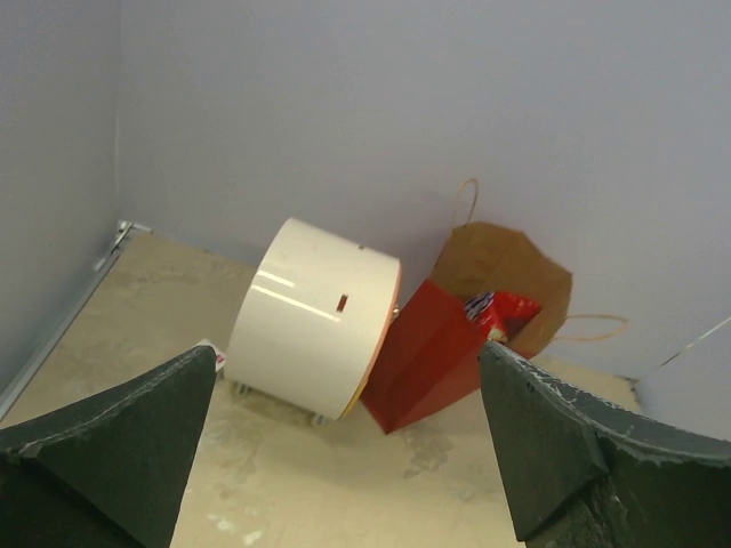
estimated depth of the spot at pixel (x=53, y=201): 56.1 centimetres
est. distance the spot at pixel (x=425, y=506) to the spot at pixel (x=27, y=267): 62.5 centimetres
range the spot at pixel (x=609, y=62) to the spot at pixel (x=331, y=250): 45.3 centimetres
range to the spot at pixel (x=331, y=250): 56.9 centimetres
